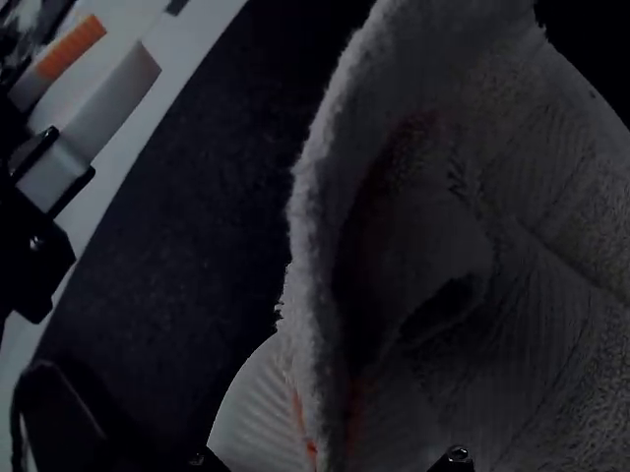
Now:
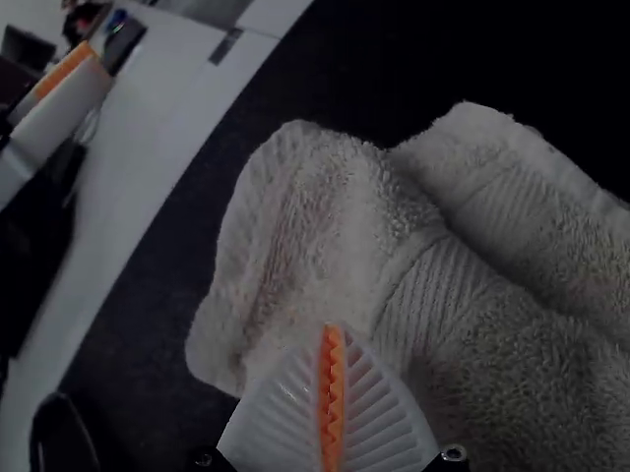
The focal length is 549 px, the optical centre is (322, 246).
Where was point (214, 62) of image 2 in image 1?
[172, 13]
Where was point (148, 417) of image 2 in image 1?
[149, 378]
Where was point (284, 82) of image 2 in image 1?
[265, 35]
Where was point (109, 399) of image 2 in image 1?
[99, 362]
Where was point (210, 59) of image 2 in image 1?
[167, 10]
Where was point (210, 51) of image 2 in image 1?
[166, 2]
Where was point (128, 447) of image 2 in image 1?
[130, 411]
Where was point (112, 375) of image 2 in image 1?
[99, 336]
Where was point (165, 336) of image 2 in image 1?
[159, 294]
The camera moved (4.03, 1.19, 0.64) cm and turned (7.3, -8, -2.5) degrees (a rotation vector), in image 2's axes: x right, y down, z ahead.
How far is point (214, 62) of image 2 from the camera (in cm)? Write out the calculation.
Match in image 1: (172, 13)
Lens distortion: too large to triangulate
Depth ~ 54.0 cm
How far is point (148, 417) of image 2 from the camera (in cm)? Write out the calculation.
Match in image 1: (149, 378)
Lens distortion: too large to triangulate
Depth ~ 30.5 cm
